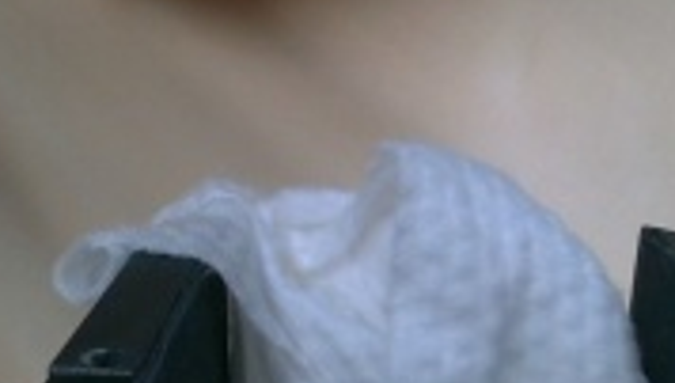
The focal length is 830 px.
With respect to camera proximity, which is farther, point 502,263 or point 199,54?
point 199,54

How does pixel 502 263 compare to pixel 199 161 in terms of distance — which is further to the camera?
pixel 199 161

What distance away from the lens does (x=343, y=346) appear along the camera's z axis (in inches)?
3.07

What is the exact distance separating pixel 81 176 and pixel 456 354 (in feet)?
0.472

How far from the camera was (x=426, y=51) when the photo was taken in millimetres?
213

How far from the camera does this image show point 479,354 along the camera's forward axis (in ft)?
0.241

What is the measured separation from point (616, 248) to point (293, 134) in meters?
0.079

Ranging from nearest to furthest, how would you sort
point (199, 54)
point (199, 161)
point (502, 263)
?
point (502, 263)
point (199, 161)
point (199, 54)

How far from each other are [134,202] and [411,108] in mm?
70

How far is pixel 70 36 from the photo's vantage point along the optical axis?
8.85 inches

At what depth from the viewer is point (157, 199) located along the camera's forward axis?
192 millimetres

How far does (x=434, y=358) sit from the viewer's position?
0.241 feet

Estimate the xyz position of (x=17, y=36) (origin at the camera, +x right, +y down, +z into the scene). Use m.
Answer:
(-0.087, -0.042, 0.226)

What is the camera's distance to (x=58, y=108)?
0.689ft

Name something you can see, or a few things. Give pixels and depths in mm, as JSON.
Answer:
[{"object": "crumpled white wipe", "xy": [456, 354], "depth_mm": 73}]

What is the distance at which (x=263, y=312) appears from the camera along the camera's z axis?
0.272ft

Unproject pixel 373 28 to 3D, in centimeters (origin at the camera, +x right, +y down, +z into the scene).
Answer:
(1.0, -4.3, 21.9)

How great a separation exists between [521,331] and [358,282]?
17mm
